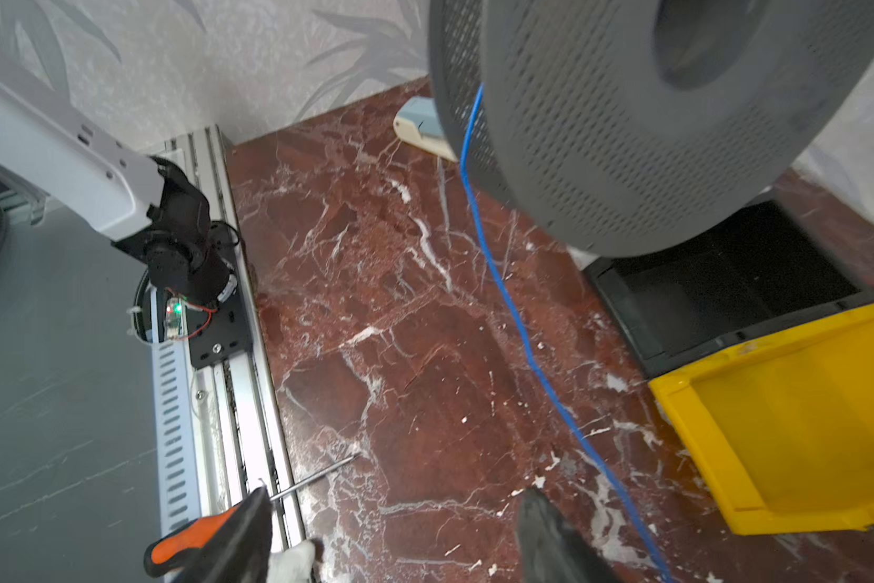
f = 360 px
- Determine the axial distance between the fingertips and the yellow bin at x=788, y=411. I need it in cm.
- Roughly 18.7 cm ahead of the tips.
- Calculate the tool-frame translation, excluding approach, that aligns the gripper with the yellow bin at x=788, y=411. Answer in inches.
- Shift 14.8 in right and 5.9 in down.
